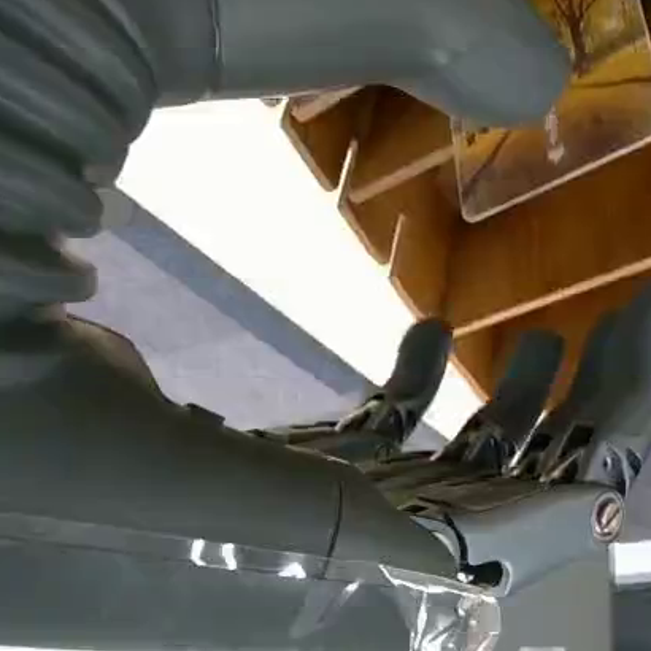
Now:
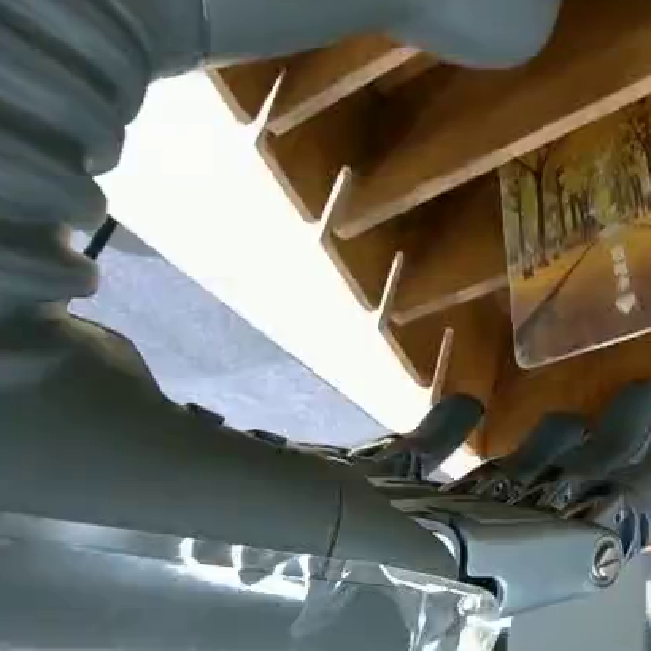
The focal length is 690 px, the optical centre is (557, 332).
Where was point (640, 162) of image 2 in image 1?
[565, 35]
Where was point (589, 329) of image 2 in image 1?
[525, 180]
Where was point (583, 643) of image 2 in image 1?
[549, 587]
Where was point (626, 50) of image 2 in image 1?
out of view
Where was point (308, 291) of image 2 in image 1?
[265, 220]
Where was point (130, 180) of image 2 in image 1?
hidden
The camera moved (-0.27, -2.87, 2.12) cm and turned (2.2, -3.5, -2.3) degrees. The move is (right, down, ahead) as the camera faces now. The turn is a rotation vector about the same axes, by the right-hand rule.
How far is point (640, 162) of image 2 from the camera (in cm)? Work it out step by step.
Same point in image 1: (565, 35)
Lens distortion: small
With the camera's turn undone = (565, 35) rotated by (-2.2, 3.5, 2.3) degrees = (618, 66)
Parallax in y = 66 - 162 = -96 px
Pixels from centre = 66 - 332 = -266 px
Depth = (focal length * move down - pixels from centre * move ahead) / parallax = (690 * (-2.87) - (-266) * 2.12) / (-96) = (-1980.3 - (-563.92)) / (-96) = -1416.38 / (-96) = 14.8 cm
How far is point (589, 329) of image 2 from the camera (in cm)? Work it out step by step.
Same point in image 1: (525, 180)
Lens distortion: small
With the camera's turn undone = (525, 180) rotated by (-2.2, 3.5, 2.3) degrees = (573, 207)
Parallax in y = 207 - 329 = -122 px
Pixels from centre = 207 - 332 = -125 px
Depth = (focal length * move down - pixels from centre * move ahead) / parallax = (690 * (-2.87) - (-125) * 2.12) / (-122) = (-1980.3 - (-265)) / (-122) = -1715.3 / (-122) = 14.1 cm
